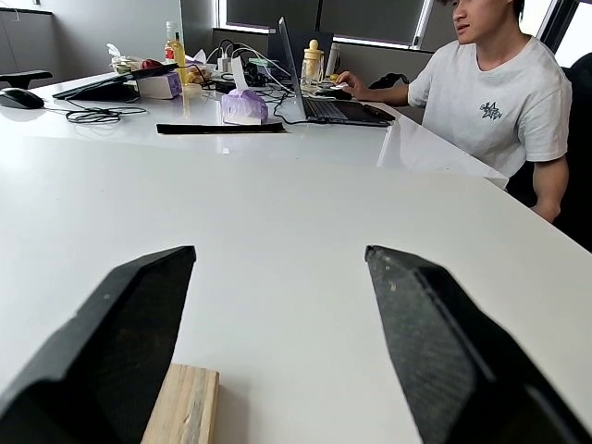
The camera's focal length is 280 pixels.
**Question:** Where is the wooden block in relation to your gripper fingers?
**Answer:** The wooden block is on the white table, right next to your left gripper finger.

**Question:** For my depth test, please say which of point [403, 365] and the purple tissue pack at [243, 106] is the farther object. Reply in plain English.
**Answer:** The purple tissue pack at [243, 106] is further away.

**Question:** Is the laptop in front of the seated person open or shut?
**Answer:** Open

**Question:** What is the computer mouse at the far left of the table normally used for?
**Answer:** It is used to move the pointer and click on things on a computer screen.

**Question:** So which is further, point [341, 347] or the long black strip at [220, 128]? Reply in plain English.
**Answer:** The farther one is the long black strip at [220, 128].

